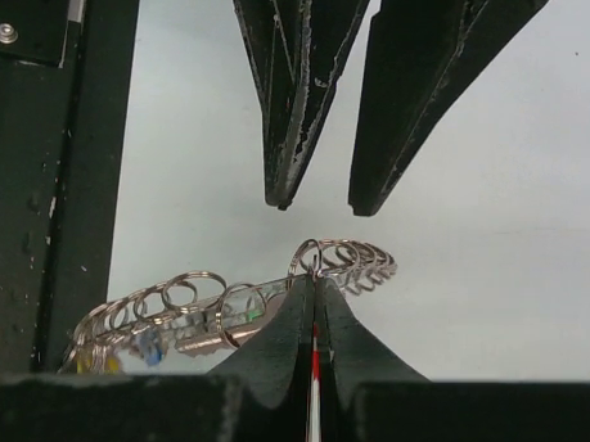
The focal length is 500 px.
Input: what depth is point (238, 280) at
Output: 405 mm
Input: I want to know how far point (85, 225) is from the camera.
Output: 375 mm
Input: How far does point (415, 143) lie from the point of view of this shot?
Output: 149 mm
Input: How far does the camera sit from point (437, 361)?
Output: 454 mm
Input: Please report the distance between the lens and point (94, 12).
Output: 415 mm
Input: How far apart are point (415, 143) and point (85, 225) in real space, point to point?
Output: 296 mm
Input: how far between point (332, 180) and point (428, 258)
Output: 122 mm
Input: i need the depth for point (332, 180)
Output: 460 mm
